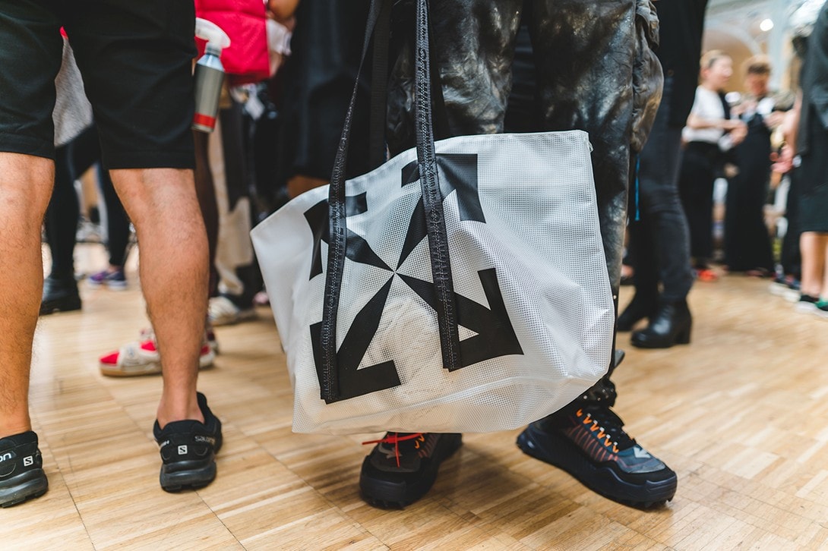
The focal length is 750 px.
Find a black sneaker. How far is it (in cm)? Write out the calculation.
Position in the image: (600, 455)
Endpoints: (532, 423), (674, 493)
Size in pixels = sqrt((674 - 532)^2 + (493 - 423)^2) = 158 px
Actual size ≈ 25.9 cm
Depth = focal length * actual size / size in pixels = 750 * 25.9 / 158 = 122.9 cm
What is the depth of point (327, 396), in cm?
109.2
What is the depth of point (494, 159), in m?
1.059
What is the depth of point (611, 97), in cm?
118.2
